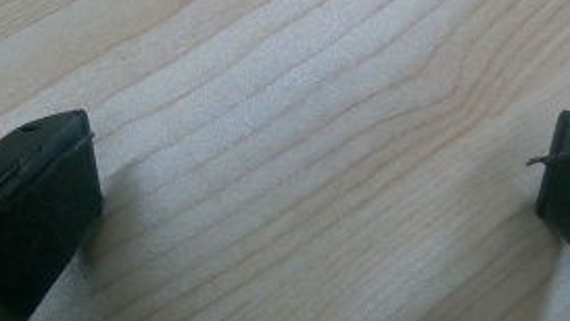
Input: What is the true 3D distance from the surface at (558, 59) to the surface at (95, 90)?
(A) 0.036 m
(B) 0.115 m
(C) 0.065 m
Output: (B)
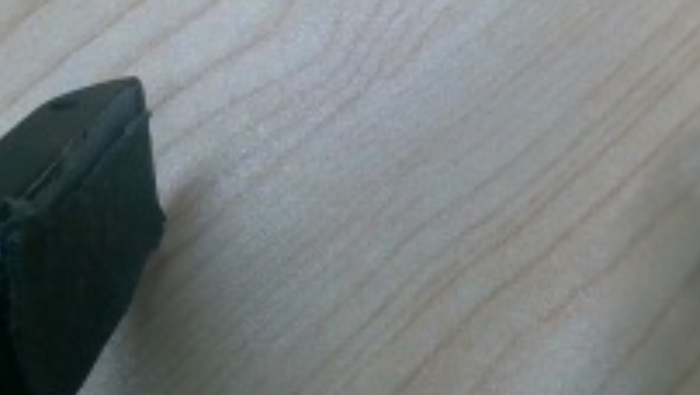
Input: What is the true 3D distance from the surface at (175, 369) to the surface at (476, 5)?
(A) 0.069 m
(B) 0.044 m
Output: (A)
